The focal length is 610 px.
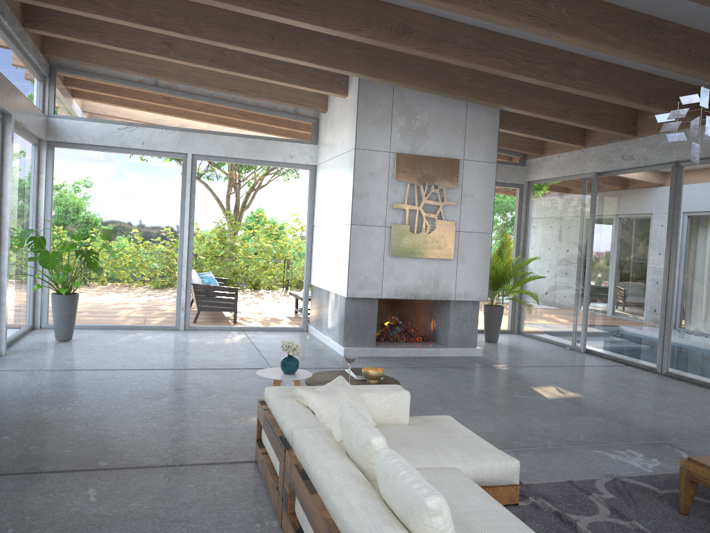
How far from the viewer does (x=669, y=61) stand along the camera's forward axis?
562cm

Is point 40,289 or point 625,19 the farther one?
point 40,289

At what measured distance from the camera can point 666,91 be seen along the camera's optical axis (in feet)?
23.1

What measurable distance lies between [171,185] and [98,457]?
5.93 metres

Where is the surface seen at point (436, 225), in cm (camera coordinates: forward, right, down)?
(821, 109, -54)

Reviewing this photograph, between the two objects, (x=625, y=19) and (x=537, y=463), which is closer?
(x=537, y=463)

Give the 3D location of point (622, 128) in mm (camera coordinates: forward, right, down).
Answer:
(8314, 3623, -1861)

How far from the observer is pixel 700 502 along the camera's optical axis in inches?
149

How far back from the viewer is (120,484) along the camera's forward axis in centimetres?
361

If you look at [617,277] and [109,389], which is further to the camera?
[617,277]

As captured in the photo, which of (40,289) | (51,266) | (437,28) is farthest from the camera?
(40,289)

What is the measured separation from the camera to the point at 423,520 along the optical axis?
2.04m

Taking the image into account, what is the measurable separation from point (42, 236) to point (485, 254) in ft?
19.8

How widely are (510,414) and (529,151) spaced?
5998mm

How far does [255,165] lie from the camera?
31.6ft

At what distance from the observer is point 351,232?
26.0 ft

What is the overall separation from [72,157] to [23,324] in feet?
8.02

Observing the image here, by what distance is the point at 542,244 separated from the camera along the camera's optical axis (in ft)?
34.5

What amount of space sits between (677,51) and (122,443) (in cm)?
575

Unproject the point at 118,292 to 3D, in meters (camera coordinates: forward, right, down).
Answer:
(9.14, -3.52, 0.39)

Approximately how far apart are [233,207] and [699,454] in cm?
704

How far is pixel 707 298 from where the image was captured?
24.2ft

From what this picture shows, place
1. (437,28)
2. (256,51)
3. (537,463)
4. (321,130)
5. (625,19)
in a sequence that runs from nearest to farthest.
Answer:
1. (537,463)
2. (625,19)
3. (437,28)
4. (256,51)
5. (321,130)
